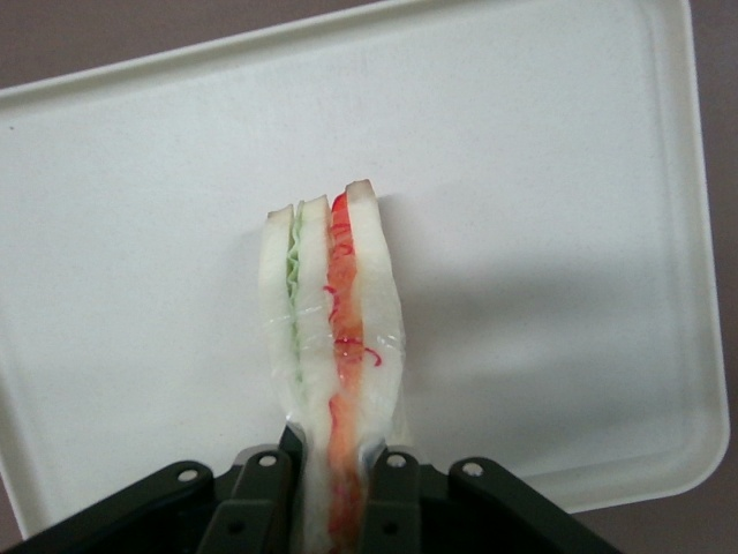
How far is the spot at 209,457 from me, looking through this camera? Tell me briefly. 9.6 inches or so.
Estimate how far from the lens the spot at 716,440 is. Tell me briefly. Somewhere near 9.3 inches.
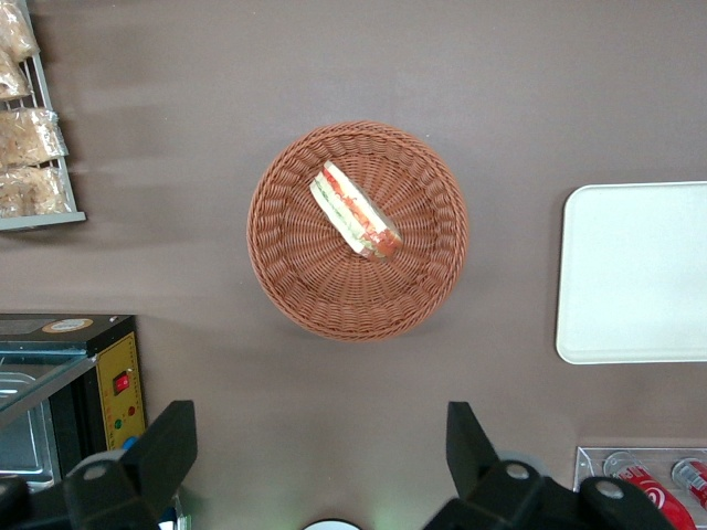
How far is the spot at 603,399 from me, looking through this camera? Tell me briefly. 26.0 inches or so.
Estimate how far from the lens the spot at 521,491 is. Tell me briefly. Somewhere near 3.8 inches.
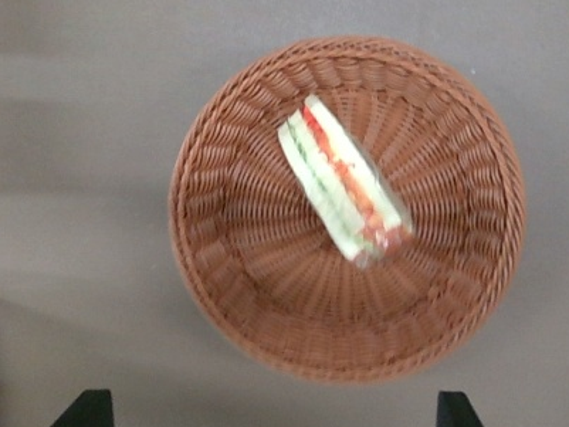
How far is the spot at 494,258 from me, looking through this camera? Tell me briefly. 17.8 inches or so.
Estimate how far from the lens the spot at 443,88 is. Tell me briefly. Somewhere near 16.6 inches.
